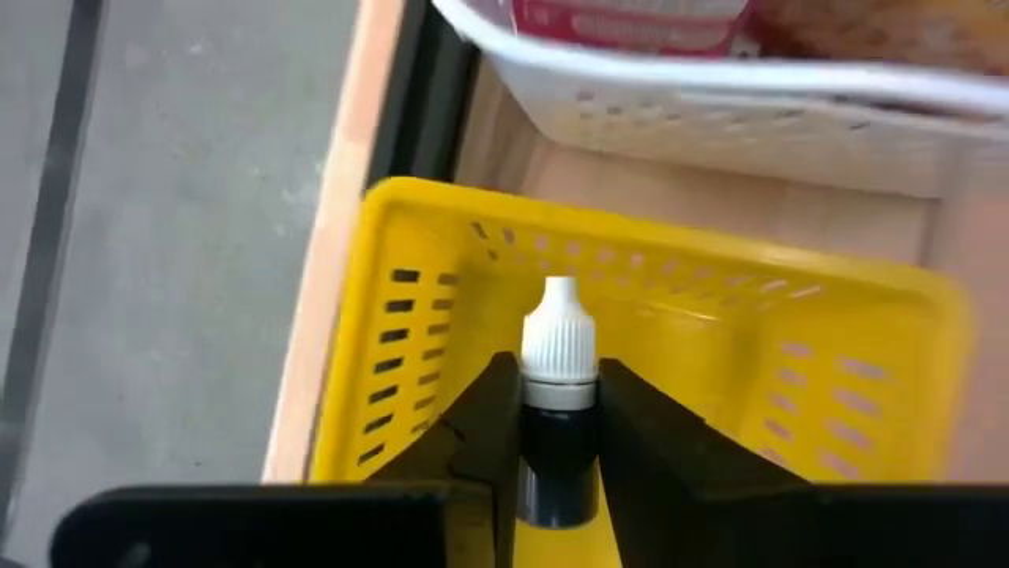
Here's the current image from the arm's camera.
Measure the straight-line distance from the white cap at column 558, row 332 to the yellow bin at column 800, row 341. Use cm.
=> 6.7
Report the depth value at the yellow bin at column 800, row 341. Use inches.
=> 4.9
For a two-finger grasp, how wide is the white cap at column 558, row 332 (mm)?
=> 14
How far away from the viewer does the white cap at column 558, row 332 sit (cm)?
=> 9.7
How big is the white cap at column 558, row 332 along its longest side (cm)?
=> 2.6
